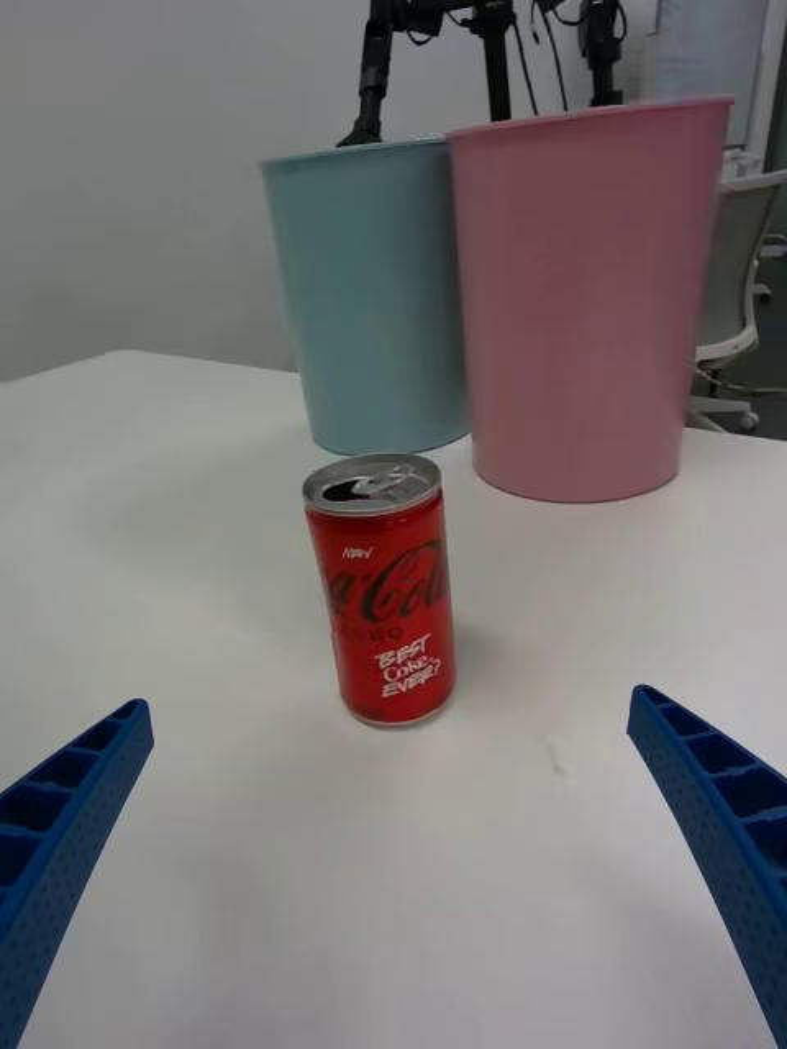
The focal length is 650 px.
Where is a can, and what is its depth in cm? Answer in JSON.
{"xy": [379, 590], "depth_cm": 23.3}
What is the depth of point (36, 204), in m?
1.32
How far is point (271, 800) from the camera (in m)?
0.24
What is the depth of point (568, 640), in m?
0.31
